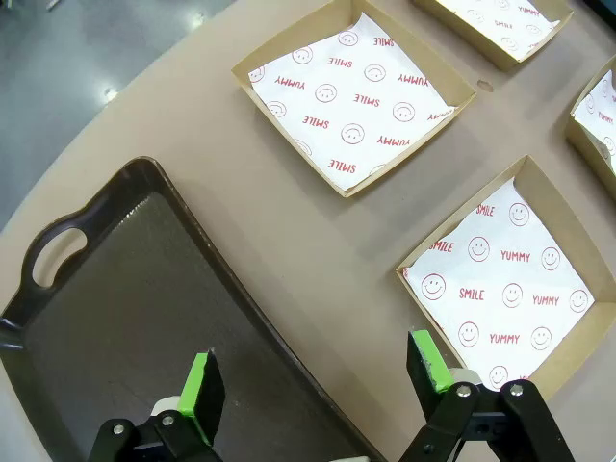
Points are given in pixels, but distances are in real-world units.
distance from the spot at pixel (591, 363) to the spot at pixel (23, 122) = 144.2 centimetres
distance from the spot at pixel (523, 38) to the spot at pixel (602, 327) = 27.1 centimetres
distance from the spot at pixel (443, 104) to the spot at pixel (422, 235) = 11.0 centimetres
